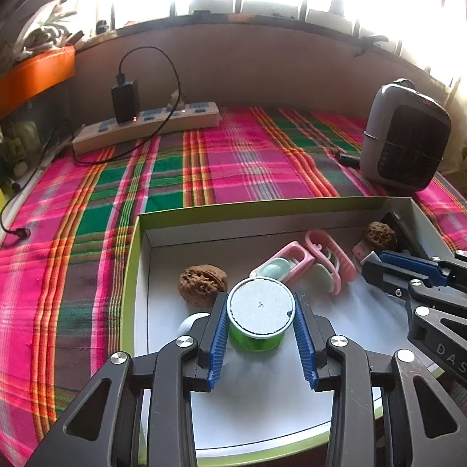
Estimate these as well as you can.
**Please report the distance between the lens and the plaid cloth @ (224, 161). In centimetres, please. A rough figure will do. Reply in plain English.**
Measured from the camera, the plaid cloth @ (224, 161) is 25 centimetres away.

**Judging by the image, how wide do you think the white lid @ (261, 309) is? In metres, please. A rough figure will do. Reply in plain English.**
The white lid @ (261, 309) is roughly 0.03 metres across.

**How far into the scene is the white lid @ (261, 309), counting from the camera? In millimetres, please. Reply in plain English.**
In camera coordinates, the white lid @ (261, 309) has a depth of 106 millimetres.

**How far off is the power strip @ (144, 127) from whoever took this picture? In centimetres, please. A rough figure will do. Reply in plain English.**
The camera is separated from the power strip @ (144, 127) by 28 centimetres.

